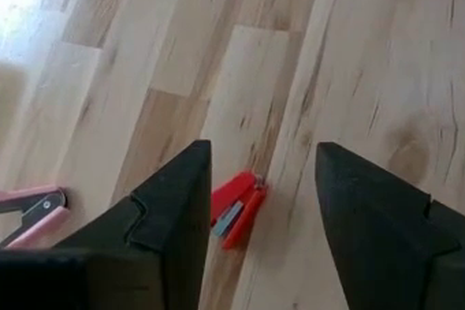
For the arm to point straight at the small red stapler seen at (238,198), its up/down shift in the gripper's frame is 7 cm down.
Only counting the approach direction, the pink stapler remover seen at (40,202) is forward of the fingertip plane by 13 cm.
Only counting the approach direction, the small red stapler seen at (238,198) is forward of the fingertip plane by 10 cm.
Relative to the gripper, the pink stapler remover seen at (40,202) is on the left.
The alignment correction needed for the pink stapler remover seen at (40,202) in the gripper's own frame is 12 cm left and 10 cm down.
